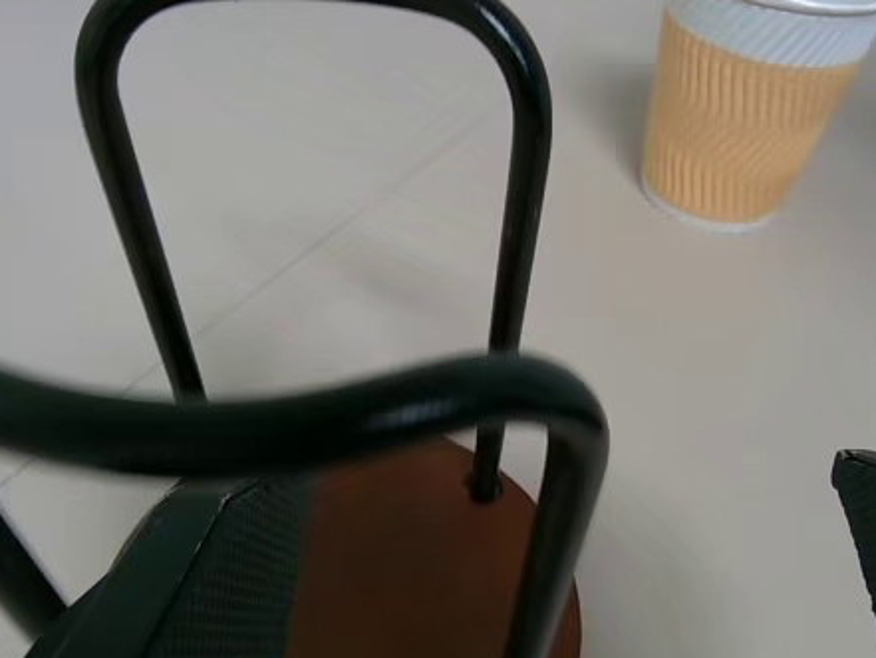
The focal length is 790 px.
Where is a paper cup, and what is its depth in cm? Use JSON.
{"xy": [773, 20], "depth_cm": 22.9}
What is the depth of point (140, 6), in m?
0.095
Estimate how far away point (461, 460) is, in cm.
20.4
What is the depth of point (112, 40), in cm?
9.8
